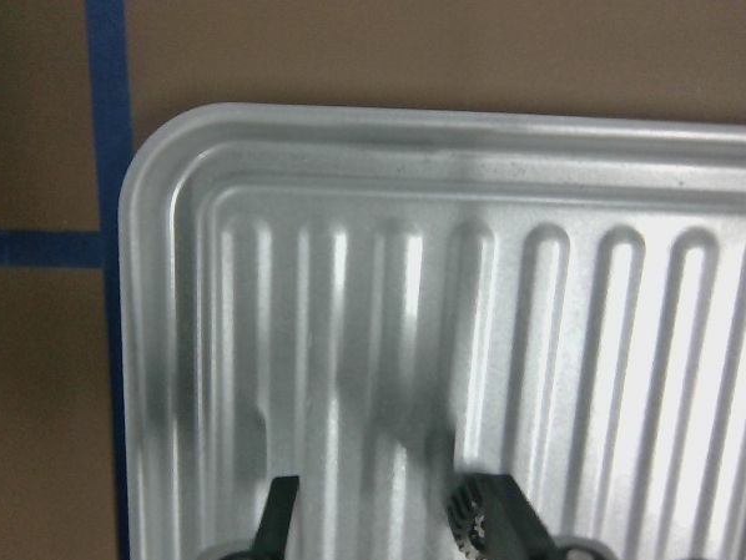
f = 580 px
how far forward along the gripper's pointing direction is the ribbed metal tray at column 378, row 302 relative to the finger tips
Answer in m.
about 0.009m
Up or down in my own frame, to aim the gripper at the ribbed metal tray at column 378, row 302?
up
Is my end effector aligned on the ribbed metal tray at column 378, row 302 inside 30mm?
nope
